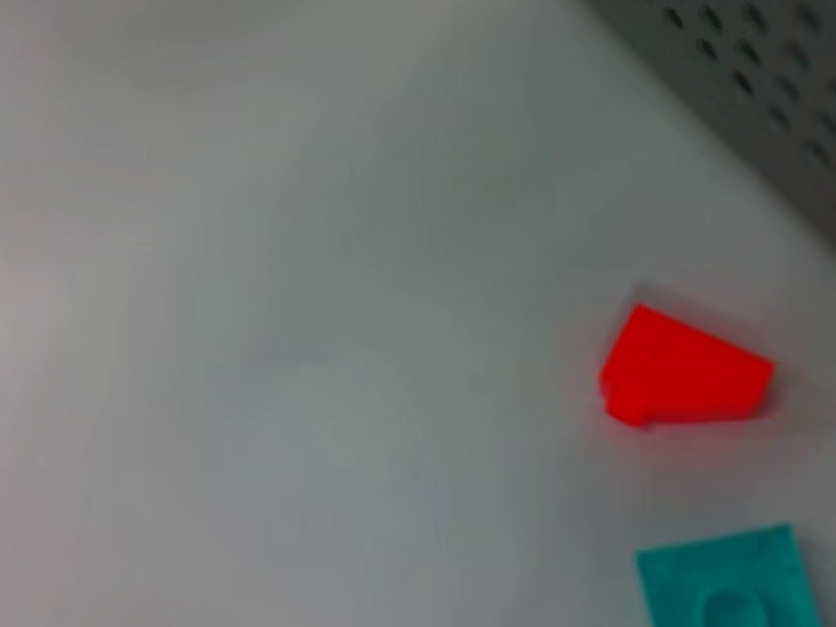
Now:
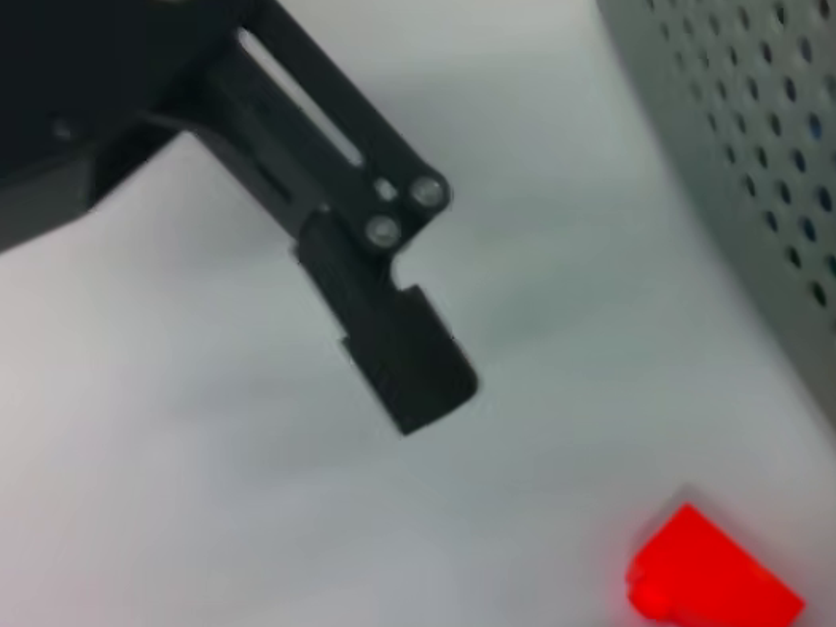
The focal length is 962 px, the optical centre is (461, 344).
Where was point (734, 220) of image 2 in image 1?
[614, 0]
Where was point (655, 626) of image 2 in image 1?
[635, 430]
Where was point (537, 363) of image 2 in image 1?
[462, 209]
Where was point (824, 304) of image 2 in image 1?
[719, 64]
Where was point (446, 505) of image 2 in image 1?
[412, 374]
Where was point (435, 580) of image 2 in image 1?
[421, 447]
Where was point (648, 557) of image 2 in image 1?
[612, 368]
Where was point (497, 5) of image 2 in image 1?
out of view
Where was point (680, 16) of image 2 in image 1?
out of view
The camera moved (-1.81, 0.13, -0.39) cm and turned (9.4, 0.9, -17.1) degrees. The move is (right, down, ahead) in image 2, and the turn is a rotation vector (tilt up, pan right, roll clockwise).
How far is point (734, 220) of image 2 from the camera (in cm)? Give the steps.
Same point in image 1: (614, 0)
Lens distortion: small
Without the rotation = (614, 0) rotated by (-9.4, -0.9, 17.1) degrees = (661, 223)
Shift in x = 661 - 734 = -73 px
Pixels from centre = 661 - 461 = 200 px
Depth = (focal length × move right - pixels from centre × move ahead) / shift = (962 × (-1.81) - 200 × (-0.39)) / (-73) = (-1741.22 - (-78)) / (-73) = -1663.22 / (-73) = 22.8 cm
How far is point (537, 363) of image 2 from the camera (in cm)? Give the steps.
Same point in image 1: (462, 209)
Lens distortion: small
Without the rotation = (462, 209) rotated by (-9.4, -0.9, 17.1) degrees = (463, 369)
Shift in x = 463 - 537 = -74 px
Pixels from centre = 463 - 461 = 2 px
Depth = (focal length × move right - pixels from centre × move ahead) / shift = (962 × (-1.81) - 2 × (-0.39)) / (-74) = (-1741.22 - (-0.78)) / (-74) = -1740.44 / (-74) = 23.5 cm
